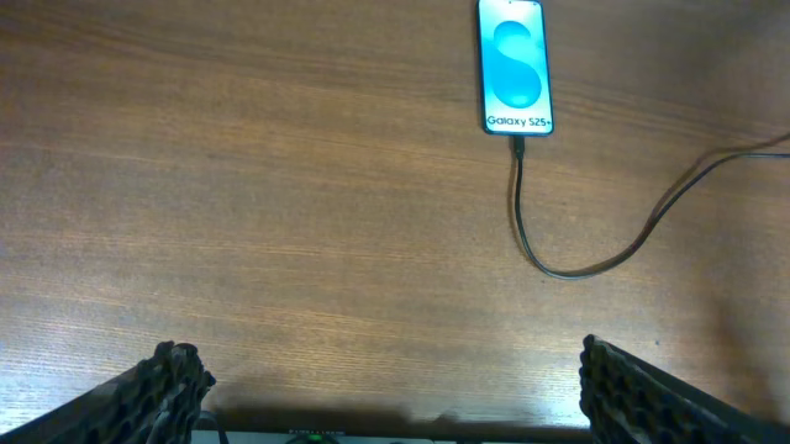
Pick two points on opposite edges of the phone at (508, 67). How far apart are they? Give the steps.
Physical size ≈ 7.5 cm
Endpoints: (481, 69), (548, 66)
Apparent size = √((548 − 481)² + (69 − 66)²) = 67 px
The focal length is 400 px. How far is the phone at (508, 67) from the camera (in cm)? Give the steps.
Distance from the camera = focal length × physical size ÷ apparent size = 400 × 7.5 ÷ 67 = 44.8 cm
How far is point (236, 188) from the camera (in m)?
0.371
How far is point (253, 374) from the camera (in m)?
0.345
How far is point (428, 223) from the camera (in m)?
0.391
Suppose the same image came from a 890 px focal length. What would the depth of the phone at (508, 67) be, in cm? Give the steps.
Distance from the camera = focal length × physical size ÷ apparent size = 890 × 7.5 ÷ 67 = 99.6 cm
